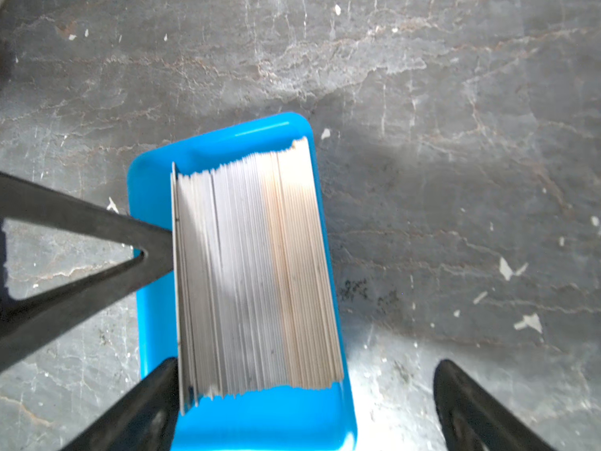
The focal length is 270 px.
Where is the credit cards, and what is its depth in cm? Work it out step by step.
Pixel: (254, 269)
Edges: (175, 285), (327, 262)
Apparent size = sqrt((327 - 175)^2 + (285 - 262)^2) = 154 px
Real size: about 6.4 cm
Depth = focal length * real size / apparent size = 270 * 6.4 / 154 = 11.2 cm
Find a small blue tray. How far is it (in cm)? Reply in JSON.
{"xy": [260, 425], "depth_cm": 11.9}
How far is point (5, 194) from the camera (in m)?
0.08
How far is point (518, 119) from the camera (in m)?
0.13
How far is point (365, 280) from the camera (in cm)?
14.3
